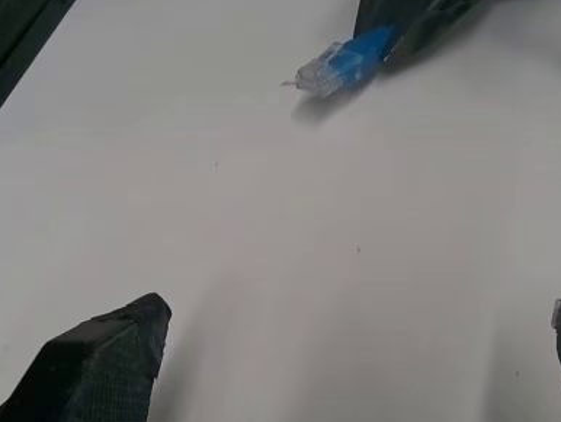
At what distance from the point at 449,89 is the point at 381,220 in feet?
0.21

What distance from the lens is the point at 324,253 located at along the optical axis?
0.15 metres

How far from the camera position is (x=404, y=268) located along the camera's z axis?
0.15 meters

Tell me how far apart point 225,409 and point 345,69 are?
0.11 metres

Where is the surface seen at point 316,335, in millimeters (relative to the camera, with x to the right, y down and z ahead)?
(9, 31, 139)

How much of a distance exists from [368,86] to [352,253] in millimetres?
72

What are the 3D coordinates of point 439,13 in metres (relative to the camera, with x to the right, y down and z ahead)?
(0.051, -0.063, 0.186)

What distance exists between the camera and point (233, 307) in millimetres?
146

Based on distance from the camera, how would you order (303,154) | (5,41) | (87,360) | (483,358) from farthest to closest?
1. (5,41)
2. (303,154)
3. (483,358)
4. (87,360)

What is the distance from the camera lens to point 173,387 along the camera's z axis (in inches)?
5.25

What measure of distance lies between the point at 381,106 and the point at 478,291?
7.7 cm

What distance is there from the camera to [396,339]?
13.5 centimetres

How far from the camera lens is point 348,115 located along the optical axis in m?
0.19

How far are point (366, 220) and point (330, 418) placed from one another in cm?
5.9

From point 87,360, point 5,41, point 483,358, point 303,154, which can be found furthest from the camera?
point 5,41

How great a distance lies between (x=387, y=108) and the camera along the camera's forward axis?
0.19 metres

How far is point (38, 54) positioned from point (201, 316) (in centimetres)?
15.1

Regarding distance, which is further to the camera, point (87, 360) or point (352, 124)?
point (352, 124)

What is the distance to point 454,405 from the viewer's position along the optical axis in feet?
0.40

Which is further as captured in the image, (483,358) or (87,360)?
(483,358)

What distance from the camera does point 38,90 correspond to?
0.23 metres

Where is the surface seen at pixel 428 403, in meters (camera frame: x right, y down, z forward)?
(0.033, 0.043, 0.124)

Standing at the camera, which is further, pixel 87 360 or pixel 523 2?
pixel 523 2
